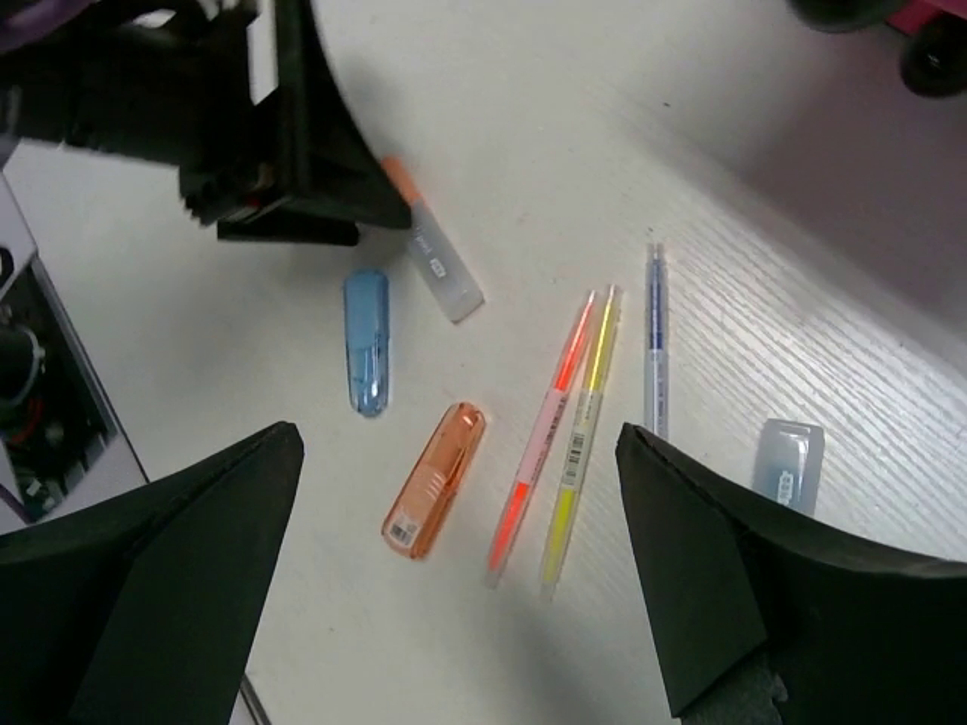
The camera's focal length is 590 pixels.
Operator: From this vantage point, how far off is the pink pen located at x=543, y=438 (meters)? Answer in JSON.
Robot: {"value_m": 0.289}
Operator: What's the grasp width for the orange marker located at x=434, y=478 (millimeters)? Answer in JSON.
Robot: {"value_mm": 27}
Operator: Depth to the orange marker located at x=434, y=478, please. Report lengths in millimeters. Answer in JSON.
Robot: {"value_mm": 305}
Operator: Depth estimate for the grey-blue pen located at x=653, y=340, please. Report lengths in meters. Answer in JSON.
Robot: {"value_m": 0.275}
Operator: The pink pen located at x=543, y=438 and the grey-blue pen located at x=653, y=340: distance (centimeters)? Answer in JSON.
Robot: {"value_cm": 7.0}
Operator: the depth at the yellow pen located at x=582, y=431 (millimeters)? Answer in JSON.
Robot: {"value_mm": 280}
